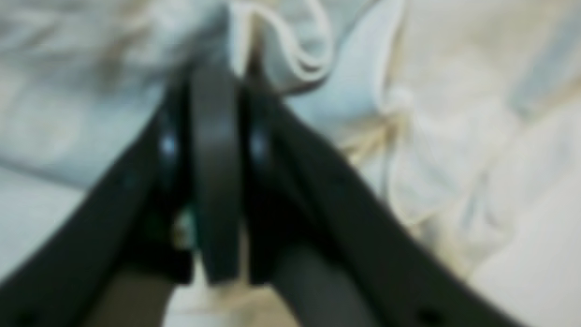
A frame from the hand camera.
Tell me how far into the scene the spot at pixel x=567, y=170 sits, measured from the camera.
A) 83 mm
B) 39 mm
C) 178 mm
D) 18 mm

C

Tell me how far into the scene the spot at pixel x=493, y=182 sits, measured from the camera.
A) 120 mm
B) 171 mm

B

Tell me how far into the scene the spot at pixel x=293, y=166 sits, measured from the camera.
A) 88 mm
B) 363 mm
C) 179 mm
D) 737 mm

A

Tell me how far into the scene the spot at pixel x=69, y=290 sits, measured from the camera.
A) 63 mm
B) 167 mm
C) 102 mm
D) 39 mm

A

